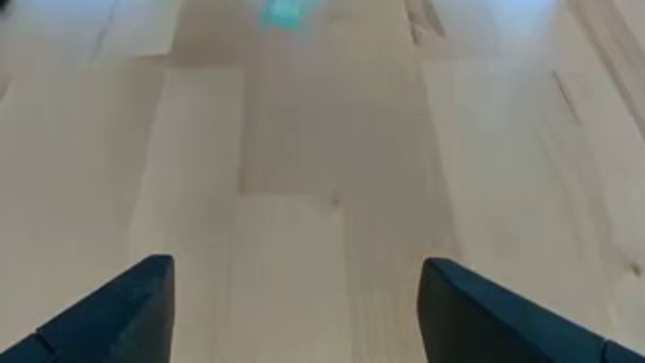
> Depth check: which is nearer the camera, the surface at (x=106, y=14) or the surface at (x=429, y=165)? Answer in a sentence.
The nearer one is the surface at (x=429, y=165).
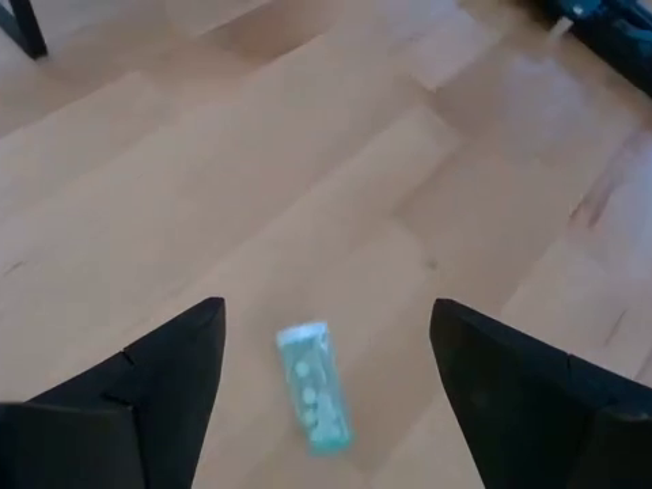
> Depth check: which is nearer the camera, the surface at (x=488, y=287) or the surface at (x=406, y=436)? Answer in a sentence.
The nearer one is the surface at (x=406, y=436).
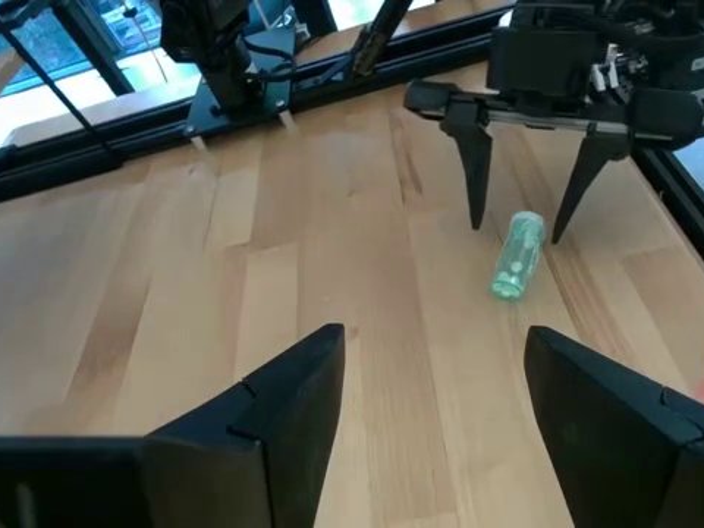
> Depth check: which is nearer the camera, the surface at (x=355, y=439) or the surface at (x=653, y=66)? Answer in a sentence.
The nearer one is the surface at (x=355, y=439).
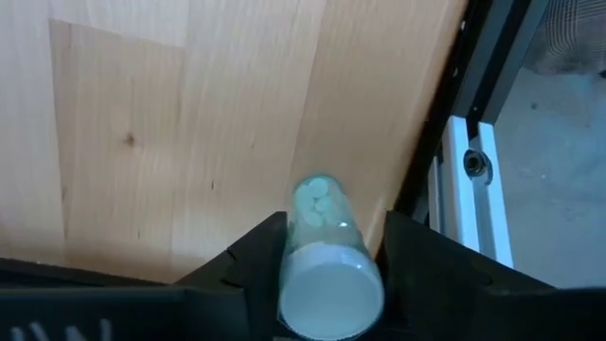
> Depth check: which is nearer the camera, the surface at (x=396, y=195) or the surface at (x=591, y=276)? Answer in a sentence.
The nearer one is the surface at (x=396, y=195).
